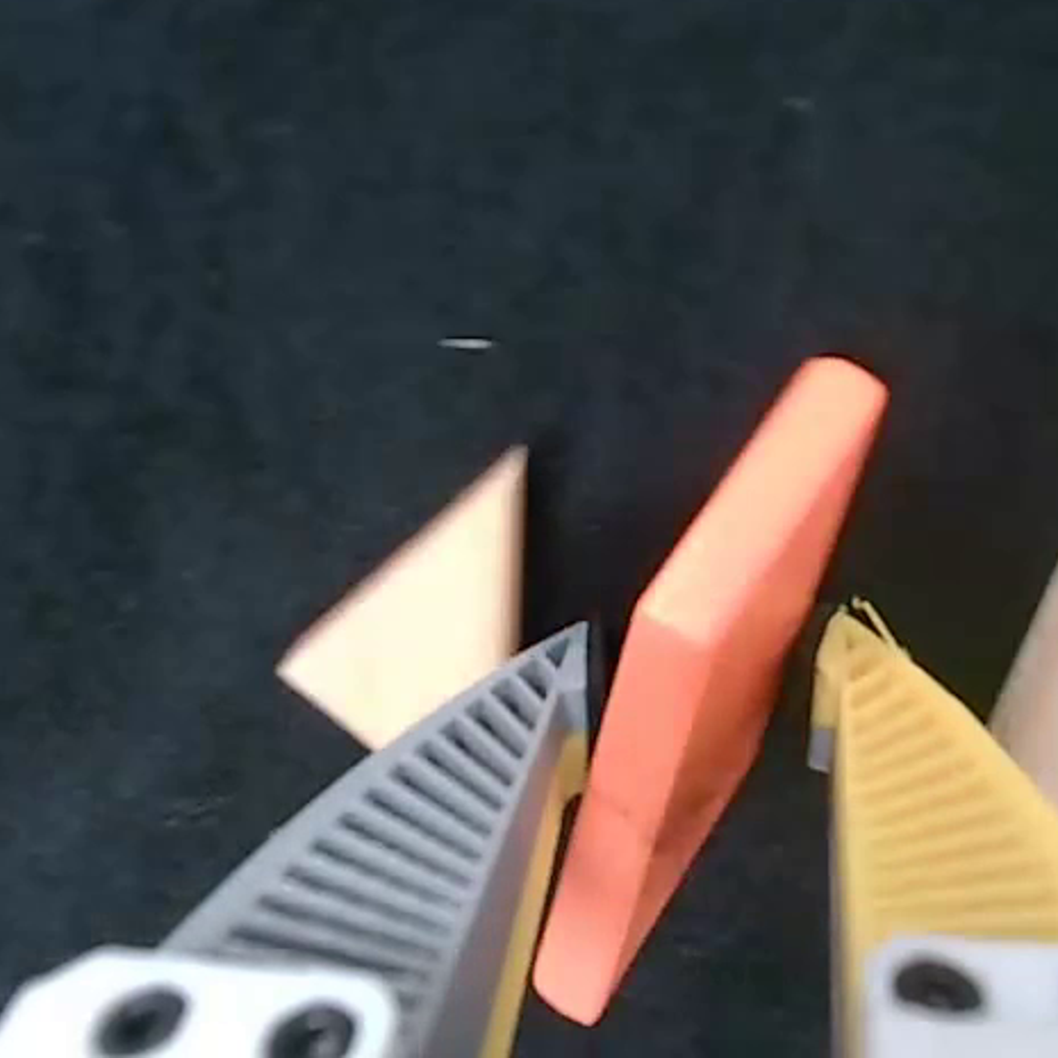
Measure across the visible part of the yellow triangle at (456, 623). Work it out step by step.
Physical span ~ 1.7 cm
Opposite edges: (393, 553), (495, 667)
Span in the image = sqrt((495 - 393)**2 + (667 - 553)**2) = 153 px
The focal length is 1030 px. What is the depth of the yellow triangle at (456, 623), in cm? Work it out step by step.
Distance from the camera = focal length * physical span / span in the image = 1030 * 1.7 / 153 = 11.4 cm
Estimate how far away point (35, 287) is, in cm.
10.6
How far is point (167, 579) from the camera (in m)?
0.12
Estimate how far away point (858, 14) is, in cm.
10.1
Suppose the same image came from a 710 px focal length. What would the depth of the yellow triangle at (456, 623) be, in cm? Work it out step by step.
Distance from the camera = focal length * physical span / span in the image = 710 * 1.7 / 153 = 7.9 cm
